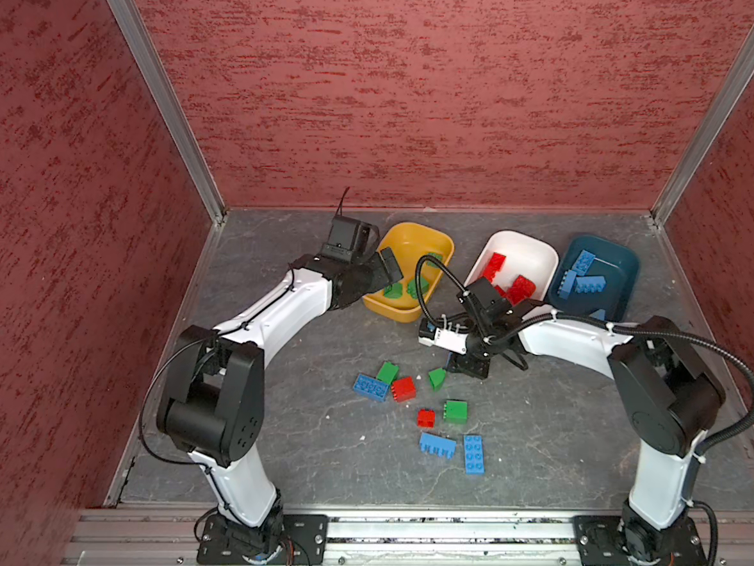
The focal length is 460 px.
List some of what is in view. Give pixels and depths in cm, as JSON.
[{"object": "green lego near white bin", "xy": [414, 286], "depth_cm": 82.6}, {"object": "green lego pile", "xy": [387, 371], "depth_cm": 92.2}, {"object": "green lego square", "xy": [455, 411], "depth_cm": 87.7}, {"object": "red lego upright top", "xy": [521, 289], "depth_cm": 105.0}, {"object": "green lego small", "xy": [437, 378], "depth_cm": 91.6}, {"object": "blue lego", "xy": [585, 260], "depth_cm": 111.1}]
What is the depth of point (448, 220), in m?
1.224
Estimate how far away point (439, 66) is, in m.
0.946
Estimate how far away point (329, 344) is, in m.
0.992
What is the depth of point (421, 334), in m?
0.853
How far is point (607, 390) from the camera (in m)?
0.930
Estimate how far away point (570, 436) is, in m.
0.872
